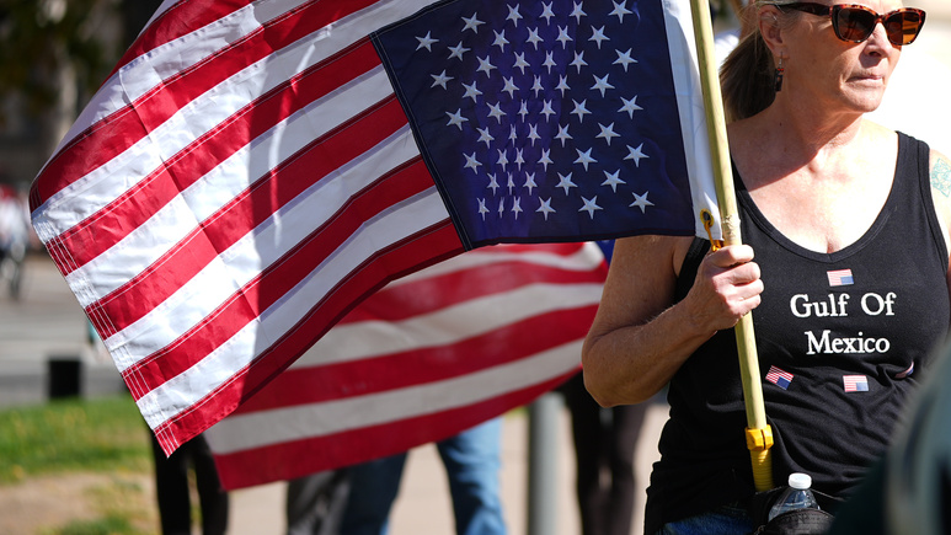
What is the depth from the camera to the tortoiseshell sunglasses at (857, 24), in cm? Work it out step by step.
Edges: (770, 4), (926, 15)
True size across the line of sight: about 18.7 cm
Size in pixels = sqrt((926 - 770)^2 + (15 - 4)^2) = 156 px
Focal length: about 5440 px
Distance from the camera = focal length * true size / size in pixels = 5440 * 18.7 / 156 = 652.1 cm
